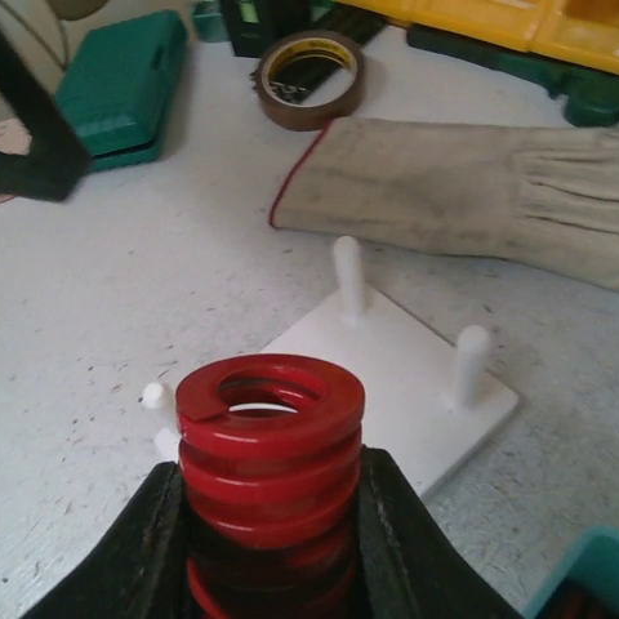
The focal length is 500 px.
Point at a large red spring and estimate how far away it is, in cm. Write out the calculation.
Pixel: (268, 451)
Endpoints: (186, 486), (356, 486)
Size in the image = 356 - 186 = 170 px
Actual size: about 2.7 cm
Depth = focal length * actual size / size in the image = 500 * 2.7 / 170 = 7.9 cm
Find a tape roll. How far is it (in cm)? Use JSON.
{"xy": [311, 78], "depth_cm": 45.9}
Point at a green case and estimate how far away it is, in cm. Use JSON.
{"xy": [120, 71], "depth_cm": 48.2}
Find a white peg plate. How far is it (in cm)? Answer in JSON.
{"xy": [397, 374], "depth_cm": 28.4}
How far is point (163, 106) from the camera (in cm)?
47.3
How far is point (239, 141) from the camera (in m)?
0.453
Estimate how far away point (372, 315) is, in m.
0.294
